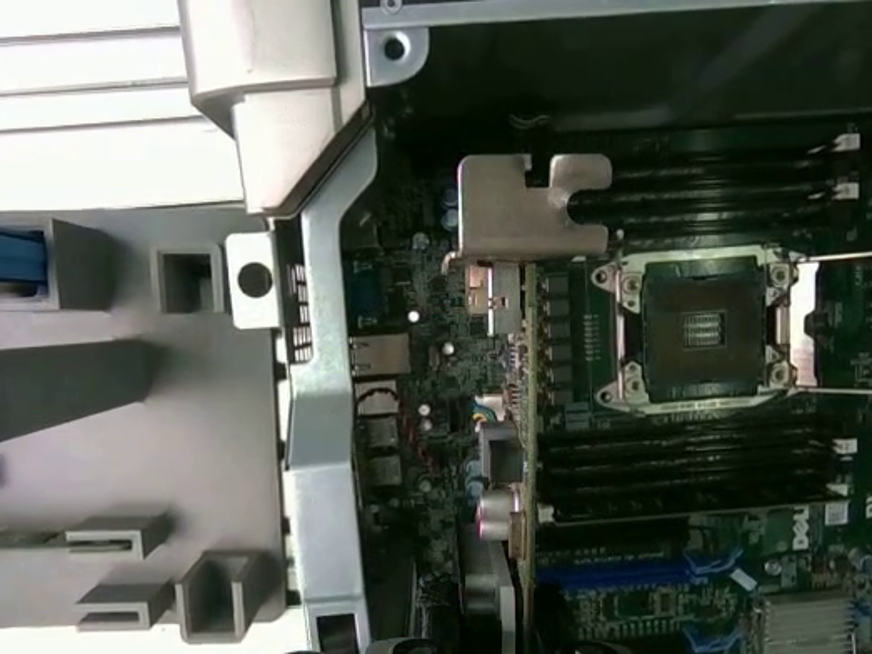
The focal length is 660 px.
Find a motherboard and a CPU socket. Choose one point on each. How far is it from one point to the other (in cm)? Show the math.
Motherboard: pixel (709, 426), depth ≈ 31.4 cm
CPU socket: pixel (701, 316), depth ≈ 30.6 cm
Difference across the image ≈ 5.2 cm
Depth difference = 31.4 − 30.6 = 0.8 cm
Distance = √(difference across the image² + depth difference²) = √(5.2² + 0.8²) = 5.3 cm
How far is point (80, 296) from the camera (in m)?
0.289
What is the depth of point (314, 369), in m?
0.173
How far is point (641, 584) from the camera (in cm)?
32.6
